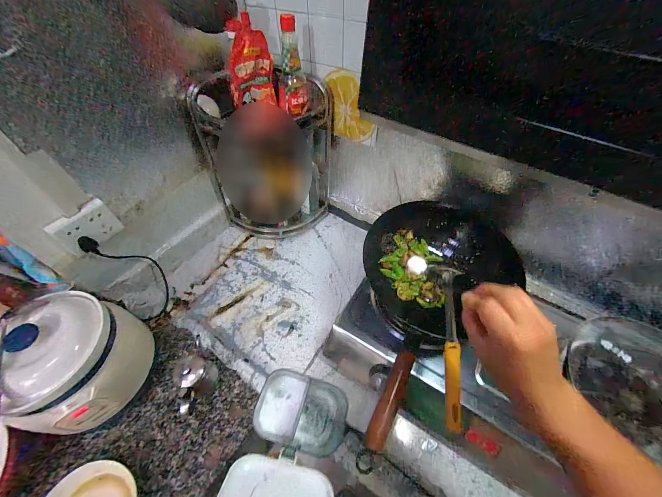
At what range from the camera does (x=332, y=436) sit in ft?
1.348

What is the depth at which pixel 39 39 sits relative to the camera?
0.450 m

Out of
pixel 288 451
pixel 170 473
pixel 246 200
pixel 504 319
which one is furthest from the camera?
pixel 246 200

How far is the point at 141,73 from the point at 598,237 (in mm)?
1038

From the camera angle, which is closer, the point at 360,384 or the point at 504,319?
the point at 504,319

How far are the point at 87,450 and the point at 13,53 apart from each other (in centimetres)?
71.6

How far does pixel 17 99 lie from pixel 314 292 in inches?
27.33

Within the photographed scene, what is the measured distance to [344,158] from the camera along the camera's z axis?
82.6cm

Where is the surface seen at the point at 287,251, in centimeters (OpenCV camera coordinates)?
(-14.2, 1.1, 90.4)

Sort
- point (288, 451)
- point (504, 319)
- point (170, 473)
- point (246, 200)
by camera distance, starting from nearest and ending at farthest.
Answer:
point (504, 319) → point (288, 451) → point (170, 473) → point (246, 200)

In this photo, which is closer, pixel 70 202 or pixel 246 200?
pixel 70 202

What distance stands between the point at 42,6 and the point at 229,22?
289 mm

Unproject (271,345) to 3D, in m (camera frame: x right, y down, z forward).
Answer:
(-0.155, 0.249, 0.724)

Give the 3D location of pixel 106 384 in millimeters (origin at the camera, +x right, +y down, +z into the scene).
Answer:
(-423, 255, 528)

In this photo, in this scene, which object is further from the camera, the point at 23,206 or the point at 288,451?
the point at 23,206

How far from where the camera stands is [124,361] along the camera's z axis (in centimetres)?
55.5

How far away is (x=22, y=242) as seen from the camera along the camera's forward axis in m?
0.559

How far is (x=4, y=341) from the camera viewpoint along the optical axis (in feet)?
1.526

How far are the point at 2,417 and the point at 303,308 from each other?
0.565m

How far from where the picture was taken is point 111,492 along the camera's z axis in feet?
1.701

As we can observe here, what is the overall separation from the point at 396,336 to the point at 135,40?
2.655ft

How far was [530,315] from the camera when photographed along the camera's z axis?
274mm

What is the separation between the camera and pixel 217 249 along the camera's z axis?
897mm
